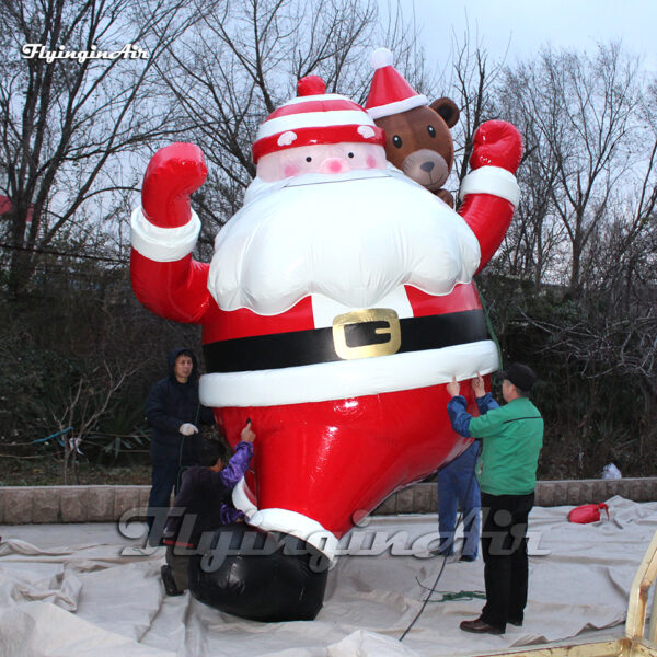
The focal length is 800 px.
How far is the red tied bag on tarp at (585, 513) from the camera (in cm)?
575.0
